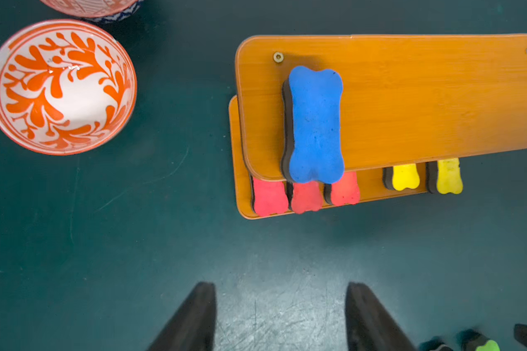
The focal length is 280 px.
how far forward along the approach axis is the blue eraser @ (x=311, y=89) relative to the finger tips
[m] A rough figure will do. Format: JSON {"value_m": 0.11}
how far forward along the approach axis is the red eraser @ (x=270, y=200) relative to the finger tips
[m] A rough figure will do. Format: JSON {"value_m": 0.18}
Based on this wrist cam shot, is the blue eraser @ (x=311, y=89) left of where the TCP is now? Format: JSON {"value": false}
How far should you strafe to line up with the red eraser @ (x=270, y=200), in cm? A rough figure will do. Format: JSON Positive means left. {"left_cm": 1}
